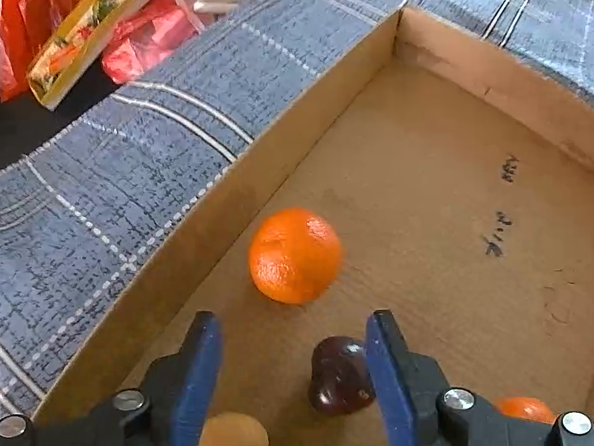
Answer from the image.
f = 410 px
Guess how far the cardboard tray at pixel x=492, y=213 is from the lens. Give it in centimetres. 19.5 centimetres, roughly.
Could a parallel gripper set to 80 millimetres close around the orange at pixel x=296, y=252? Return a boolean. true
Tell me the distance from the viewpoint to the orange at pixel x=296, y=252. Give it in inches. Looks like 5.9 inches.
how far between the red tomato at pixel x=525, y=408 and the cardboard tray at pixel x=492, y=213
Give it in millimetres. Looks like 103 millimetres.
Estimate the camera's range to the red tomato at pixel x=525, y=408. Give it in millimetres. That's 126 millimetres.
